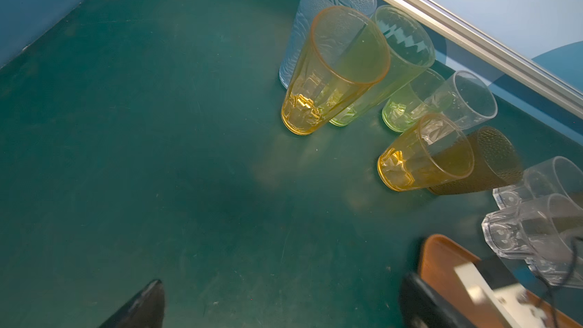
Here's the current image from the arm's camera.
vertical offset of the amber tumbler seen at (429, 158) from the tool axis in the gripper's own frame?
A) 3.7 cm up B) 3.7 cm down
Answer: B) 3.7 cm down
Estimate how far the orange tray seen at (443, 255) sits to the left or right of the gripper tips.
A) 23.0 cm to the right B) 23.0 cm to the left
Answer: A) 23.0 cm to the right
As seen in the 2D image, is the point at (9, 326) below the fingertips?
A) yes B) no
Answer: A) yes
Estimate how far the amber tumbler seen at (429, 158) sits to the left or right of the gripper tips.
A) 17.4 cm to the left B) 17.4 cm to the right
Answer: B) 17.4 cm to the right
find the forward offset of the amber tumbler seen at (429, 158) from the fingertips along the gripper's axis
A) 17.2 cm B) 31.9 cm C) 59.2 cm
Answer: A) 17.2 cm
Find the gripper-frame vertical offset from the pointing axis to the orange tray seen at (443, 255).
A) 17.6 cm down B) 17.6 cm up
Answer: A) 17.6 cm down
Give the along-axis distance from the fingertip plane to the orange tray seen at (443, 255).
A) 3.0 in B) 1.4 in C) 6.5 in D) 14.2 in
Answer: C) 6.5 in
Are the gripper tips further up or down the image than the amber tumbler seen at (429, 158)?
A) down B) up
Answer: A) down
